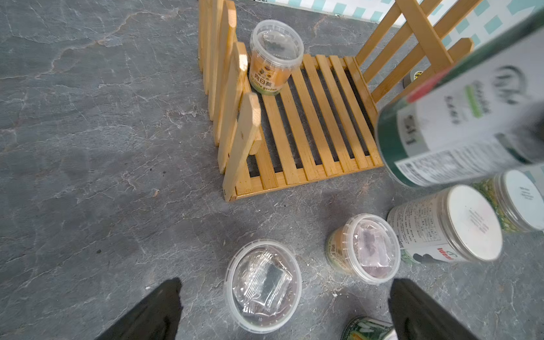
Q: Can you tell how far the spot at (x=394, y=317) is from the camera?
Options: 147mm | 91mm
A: 91mm
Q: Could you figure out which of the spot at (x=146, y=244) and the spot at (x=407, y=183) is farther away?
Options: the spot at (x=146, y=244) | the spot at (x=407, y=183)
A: the spot at (x=146, y=244)
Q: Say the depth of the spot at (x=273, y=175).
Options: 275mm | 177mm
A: 275mm
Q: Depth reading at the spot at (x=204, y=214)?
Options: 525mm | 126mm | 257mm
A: 257mm
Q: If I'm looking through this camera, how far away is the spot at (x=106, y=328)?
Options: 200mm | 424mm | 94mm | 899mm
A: 200mm
